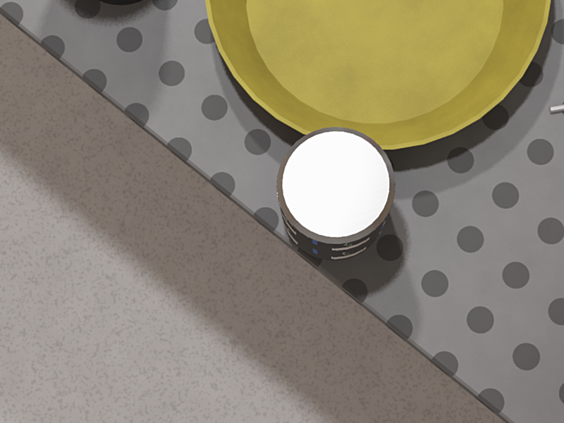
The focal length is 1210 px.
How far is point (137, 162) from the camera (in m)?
1.715
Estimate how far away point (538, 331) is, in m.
0.843
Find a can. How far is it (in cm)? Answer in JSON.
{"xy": [335, 192], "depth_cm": 74.9}
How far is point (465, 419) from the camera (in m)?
1.651
